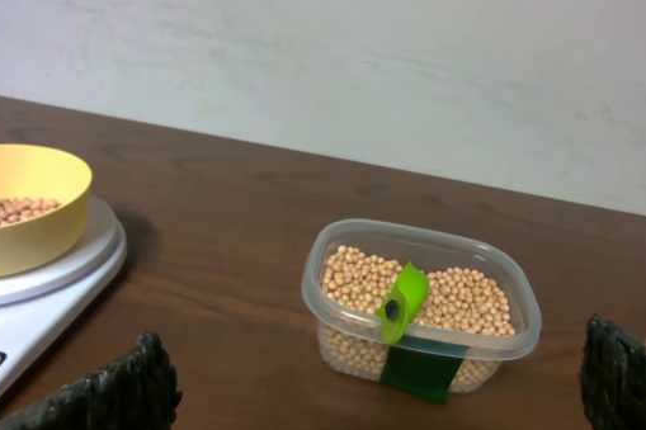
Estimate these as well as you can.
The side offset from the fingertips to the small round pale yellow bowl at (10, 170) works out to 0.270 metres left.
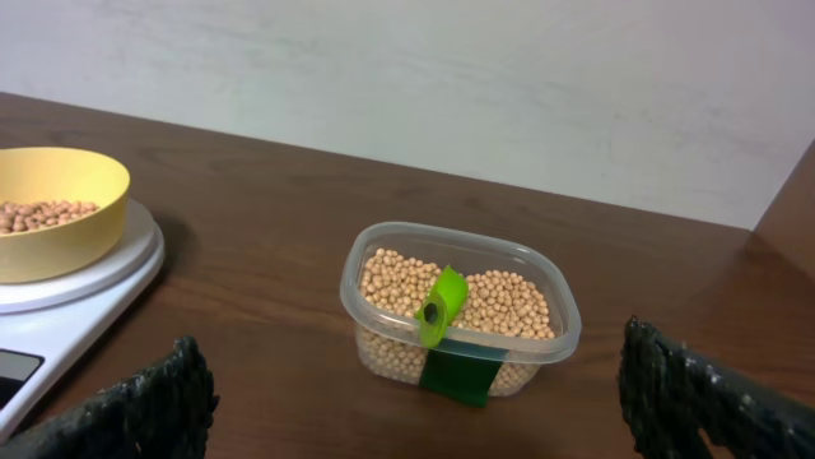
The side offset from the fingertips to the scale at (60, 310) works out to 0.221 metres left.
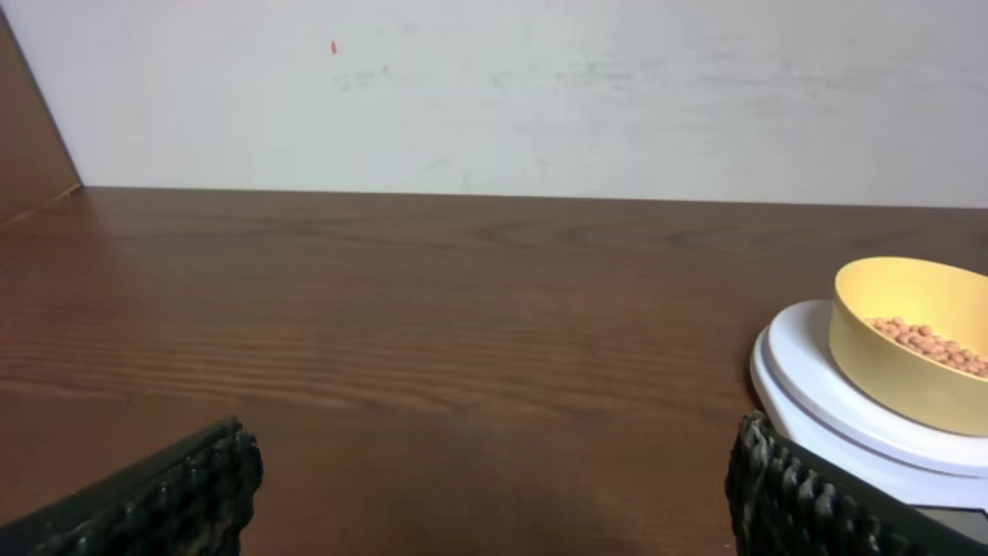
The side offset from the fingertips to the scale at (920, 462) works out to 0.218 metres right.
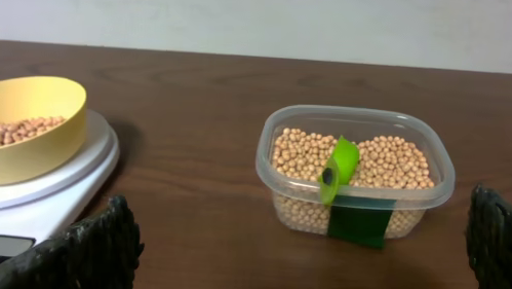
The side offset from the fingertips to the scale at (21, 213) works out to 0.220 metres left.
